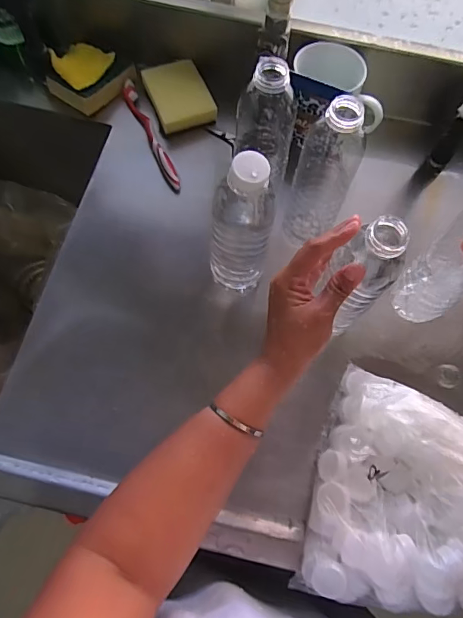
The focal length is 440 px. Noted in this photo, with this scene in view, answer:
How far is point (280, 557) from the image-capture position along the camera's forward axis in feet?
1.45

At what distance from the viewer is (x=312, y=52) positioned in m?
0.55

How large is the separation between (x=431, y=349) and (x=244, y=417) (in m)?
0.28

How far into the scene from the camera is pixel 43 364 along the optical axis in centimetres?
49.6

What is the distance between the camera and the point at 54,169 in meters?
0.82

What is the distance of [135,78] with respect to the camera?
0.64 metres

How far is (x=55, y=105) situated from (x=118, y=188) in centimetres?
19.0

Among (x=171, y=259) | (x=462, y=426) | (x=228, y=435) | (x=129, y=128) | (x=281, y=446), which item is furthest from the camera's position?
(x=129, y=128)

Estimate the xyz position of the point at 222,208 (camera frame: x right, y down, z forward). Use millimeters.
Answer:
(-9, -97, 426)

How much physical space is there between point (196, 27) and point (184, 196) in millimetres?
244

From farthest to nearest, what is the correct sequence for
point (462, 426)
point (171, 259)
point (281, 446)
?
point (171, 259) > point (281, 446) > point (462, 426)

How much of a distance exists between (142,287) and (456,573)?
422 mm

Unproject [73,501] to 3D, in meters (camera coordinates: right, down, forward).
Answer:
(-0.166, 0.201, 0.465)

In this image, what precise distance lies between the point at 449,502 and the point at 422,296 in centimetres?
20.8

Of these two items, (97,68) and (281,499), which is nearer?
(281,499)

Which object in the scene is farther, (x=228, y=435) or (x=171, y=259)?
(x=171, y=259)

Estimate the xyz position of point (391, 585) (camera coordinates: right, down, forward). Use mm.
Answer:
(140, 242, 388)

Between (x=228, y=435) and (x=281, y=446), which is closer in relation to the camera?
(x=228, y=435)

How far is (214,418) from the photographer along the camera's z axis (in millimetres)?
371

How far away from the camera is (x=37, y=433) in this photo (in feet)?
1.58

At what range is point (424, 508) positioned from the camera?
41.6cm

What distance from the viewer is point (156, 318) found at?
1.734 feet

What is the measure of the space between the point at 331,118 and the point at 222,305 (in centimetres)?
23.8
